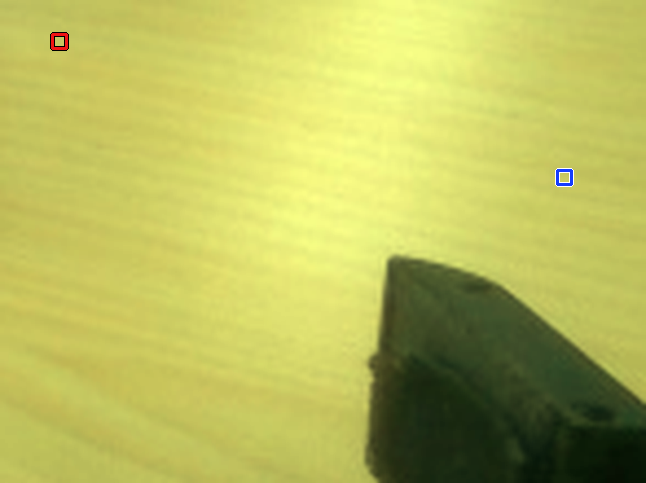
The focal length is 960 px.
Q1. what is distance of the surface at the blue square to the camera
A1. 22.8 cm

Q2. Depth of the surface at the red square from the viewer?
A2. 25.9 cm

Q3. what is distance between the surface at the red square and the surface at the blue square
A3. 13.4 cm

